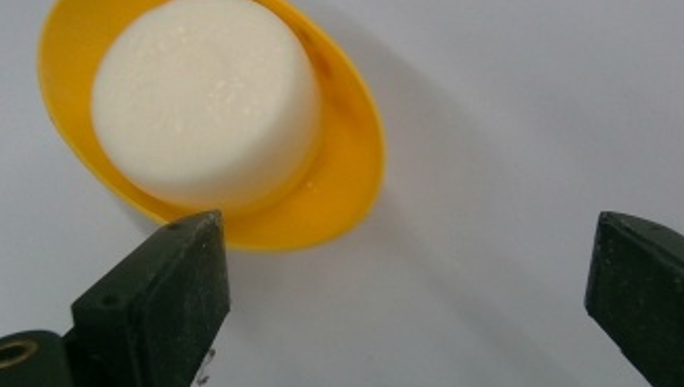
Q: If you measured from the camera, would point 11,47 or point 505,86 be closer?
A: That's point 505,86.
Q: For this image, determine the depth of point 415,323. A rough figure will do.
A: Its depth is about 16 cm.
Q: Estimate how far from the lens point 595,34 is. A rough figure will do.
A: Looks like 18 cm.
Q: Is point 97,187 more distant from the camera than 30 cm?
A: no
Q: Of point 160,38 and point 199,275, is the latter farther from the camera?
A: no
